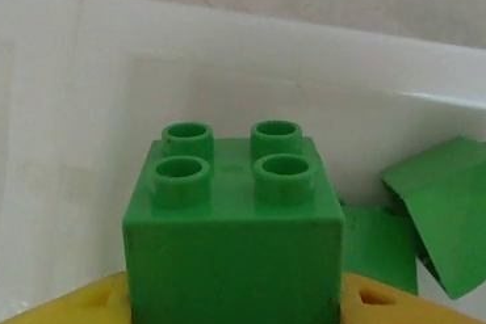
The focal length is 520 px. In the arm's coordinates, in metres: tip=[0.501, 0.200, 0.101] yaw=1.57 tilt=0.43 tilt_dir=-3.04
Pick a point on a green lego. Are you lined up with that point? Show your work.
Green lego: pixel (233, 221)
Going straight down, the gripper lands at: (237, 304)
Offset right in the picture: about 0.001 m
Offset up in the picture: about 0.020 m
Picture right, in the arm's axes = (cos(yaw), sin(yaw)) = (cos(1.57), sin(1.57)) = (0.001, 1.000)
Picture up, in the arm's axes = (-sin(yaw), cos(yaw)) = (-1.000, 0.001)
Move = offset right * picture right + offset up * picture up = 0.001 * (0.001, 1.000) + 0.020 * (-1.000, 0.001) = (-0.020, 0.001) m
New position = tip + move = (0.501, 0.200) + (-0.020, 0.001) = (0.481, 0.201) m
Distance to move = sqrt((-0.020)^2 + 0.001^2) = 0.02002 m
Lined up (within 0.02 m)? 0.02002 >= 0.02, so no
